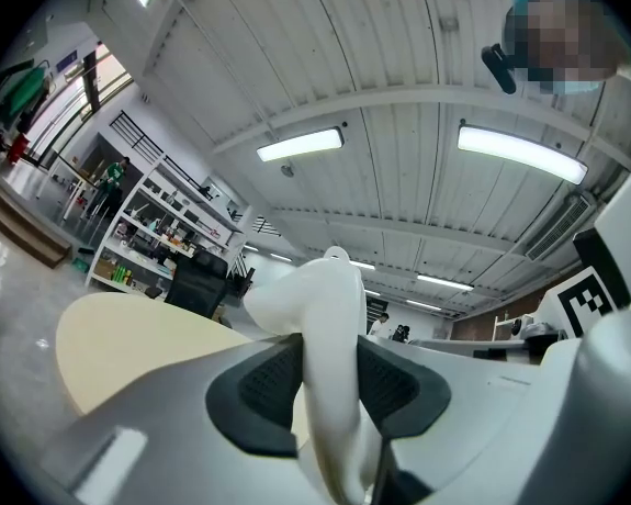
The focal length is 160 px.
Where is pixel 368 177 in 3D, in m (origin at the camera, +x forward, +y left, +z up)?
(2.033, -0.695, 1.010)

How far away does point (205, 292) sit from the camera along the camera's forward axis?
4.194ft

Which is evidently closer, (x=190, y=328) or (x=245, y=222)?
(x=190, y=328)

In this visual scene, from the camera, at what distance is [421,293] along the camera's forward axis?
4.78 metres

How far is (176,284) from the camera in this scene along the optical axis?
3.681 ft

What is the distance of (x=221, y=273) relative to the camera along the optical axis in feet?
4.59

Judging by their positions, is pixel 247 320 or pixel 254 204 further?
pixel 247 320

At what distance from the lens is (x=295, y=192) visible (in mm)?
3054

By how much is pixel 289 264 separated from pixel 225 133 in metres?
3.72

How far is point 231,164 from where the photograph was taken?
2.84m

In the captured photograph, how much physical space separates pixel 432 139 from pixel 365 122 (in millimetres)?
685

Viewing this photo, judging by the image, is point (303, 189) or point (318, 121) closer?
point (318, 121)

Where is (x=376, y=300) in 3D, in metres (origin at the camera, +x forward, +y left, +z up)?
(5.165, -2.044, -1.599)

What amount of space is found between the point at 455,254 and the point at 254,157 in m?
4.02

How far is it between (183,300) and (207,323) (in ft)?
1.57

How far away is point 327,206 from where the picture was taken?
3052 millimetres

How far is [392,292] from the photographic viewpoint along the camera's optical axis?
4.83 m
